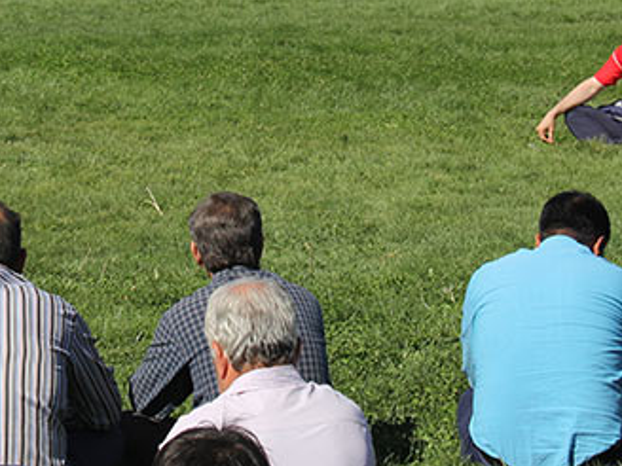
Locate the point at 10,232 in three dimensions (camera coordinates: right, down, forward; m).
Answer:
(-1.16, 0.00, 6.11)

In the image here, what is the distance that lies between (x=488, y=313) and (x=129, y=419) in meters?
1.49

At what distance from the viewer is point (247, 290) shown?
193 inches

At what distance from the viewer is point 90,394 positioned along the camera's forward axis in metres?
5.91

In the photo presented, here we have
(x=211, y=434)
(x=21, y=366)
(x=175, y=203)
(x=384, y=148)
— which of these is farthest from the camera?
(x=384, y=148)

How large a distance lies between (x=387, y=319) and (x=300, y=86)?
8.85 m

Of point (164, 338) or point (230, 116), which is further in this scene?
point (230, 116)

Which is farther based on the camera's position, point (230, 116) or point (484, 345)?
point (230, 116)

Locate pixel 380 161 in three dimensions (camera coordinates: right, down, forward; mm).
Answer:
(582, -601, 13442)

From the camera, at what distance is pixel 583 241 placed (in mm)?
6598

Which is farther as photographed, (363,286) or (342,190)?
(342,190)

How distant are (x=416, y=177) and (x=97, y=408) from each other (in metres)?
7.12

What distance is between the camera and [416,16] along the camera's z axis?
977 inches

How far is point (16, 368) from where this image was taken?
564cm

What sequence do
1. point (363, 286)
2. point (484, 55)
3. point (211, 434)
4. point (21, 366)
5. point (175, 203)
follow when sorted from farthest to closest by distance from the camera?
point (484, 55), point (175, 203), point (363, 286), point (21, 366), point (211, 434)

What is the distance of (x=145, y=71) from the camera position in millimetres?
18318

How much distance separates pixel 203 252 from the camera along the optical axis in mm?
6297

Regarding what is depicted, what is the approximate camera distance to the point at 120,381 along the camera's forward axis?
7771 mm

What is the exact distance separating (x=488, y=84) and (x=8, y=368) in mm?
12600

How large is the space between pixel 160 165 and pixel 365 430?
8.56 meters

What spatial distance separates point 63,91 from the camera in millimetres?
16652

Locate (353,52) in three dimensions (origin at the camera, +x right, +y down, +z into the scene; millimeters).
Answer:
(546, -2309, 20227)

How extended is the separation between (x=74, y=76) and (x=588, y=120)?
20.0ft
